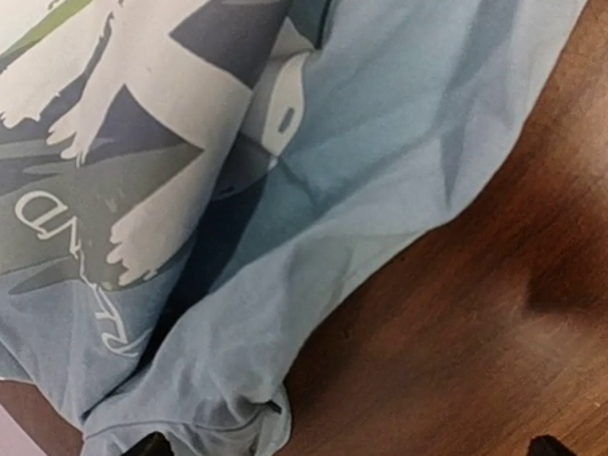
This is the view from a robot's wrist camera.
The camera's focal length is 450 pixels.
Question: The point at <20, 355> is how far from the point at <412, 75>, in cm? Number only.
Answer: 17.9

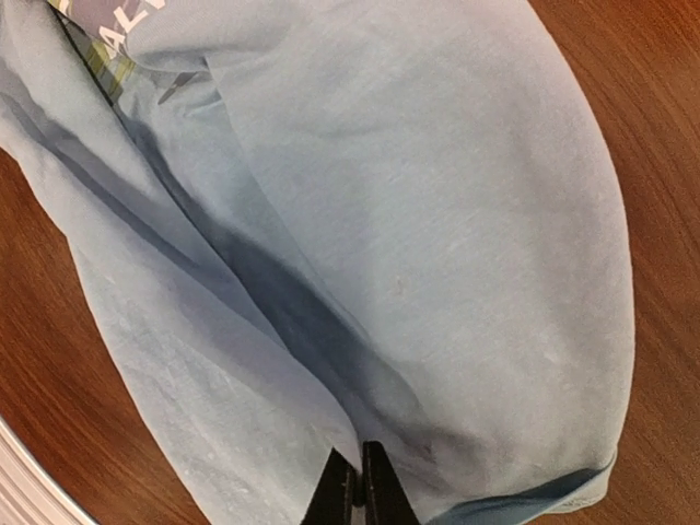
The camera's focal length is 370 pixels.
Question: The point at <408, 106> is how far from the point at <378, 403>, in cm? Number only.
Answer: 7.9

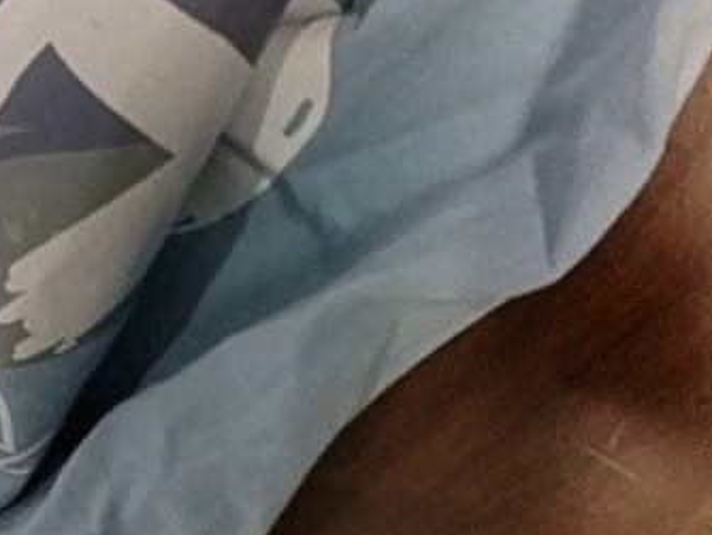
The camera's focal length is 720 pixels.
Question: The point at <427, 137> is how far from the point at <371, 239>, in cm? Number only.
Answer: 2.1

